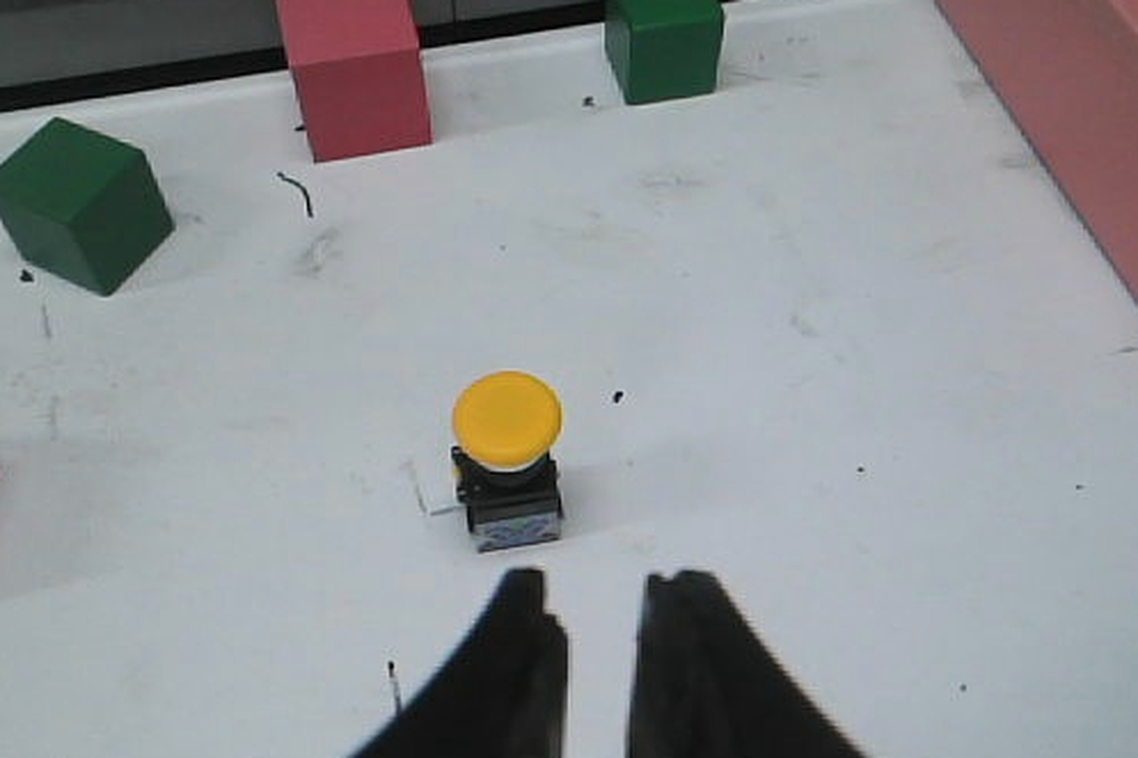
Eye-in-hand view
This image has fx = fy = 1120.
Judging from the image, how far is the round yellow-orange cap at (509, 411) from the red cube at (351, 37)? [mm] Roughly is fine. Number only.
=> 226
Do you know how wide the round yellow-orange cap is? [mm] Roughly is fine. Number only.
=> 36
Need the closer of the red cube at (351, 37) and the round yellow-orange cap to the camera.
=> round yellow-orange cap
